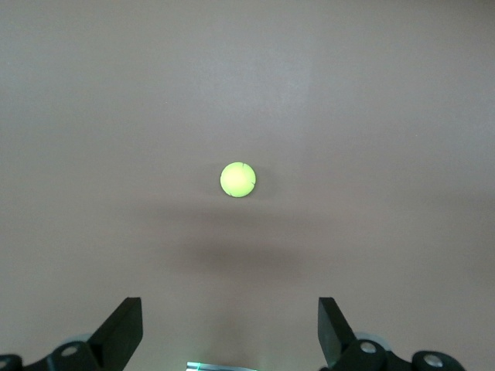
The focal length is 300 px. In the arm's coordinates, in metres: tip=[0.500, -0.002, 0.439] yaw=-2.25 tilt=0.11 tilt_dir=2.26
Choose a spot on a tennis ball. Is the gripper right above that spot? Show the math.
Tennis ball: at (237, 178)
Where the gripper would land: (249, 178)
Error right in the image ≈ -0.022 m
Error up in the image ≈ 0.003 m
Image right, in the arm's axes = (cos(yaw), sin(yaw)) = (cos(-2.25), sin(-2.25)) = (-0.628, -0.778)
Image up, in the arm's axes = (-sin(yaw), cos(yaw)) = (0.778, -0.628)
Move = error right * image right + error up * image up = -0.022 * (-0.628, -0.778) + 0.003 * (0.778, -0.628) = (0.016, 0.015) m
Goal = tip + move = (0.500, -0.002) + (0.016, 0.015) = (0.516, 0.013) m
Length of the move = sqrt(0.016^2 + 0.015^2) = 0.022 m
Lined up (within 0.02 m)? 0.022 >= 0.02, so no
